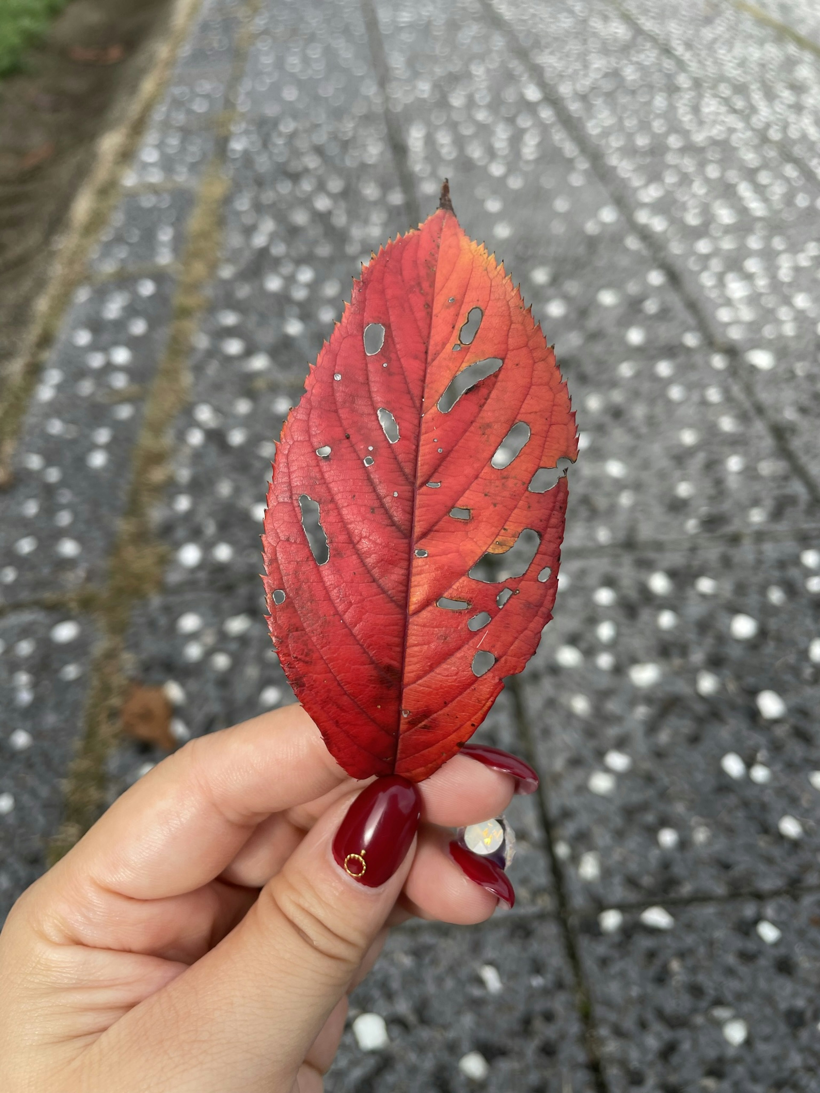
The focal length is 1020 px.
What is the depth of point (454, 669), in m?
0.15
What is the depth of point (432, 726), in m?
0.15
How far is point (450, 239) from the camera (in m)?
0.14
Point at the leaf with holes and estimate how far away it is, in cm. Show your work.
Pixel: (420, 506)
Edge pixels: (381, 773), (446, 191)
Span in pixels = √((446 − 381)² + (773 − 191)²) = 586 px
True span ≈ 8.2 cm
Depth = focal length × true span / span in pixels = 1020 × 8.2 / 586 = 14.3 cm
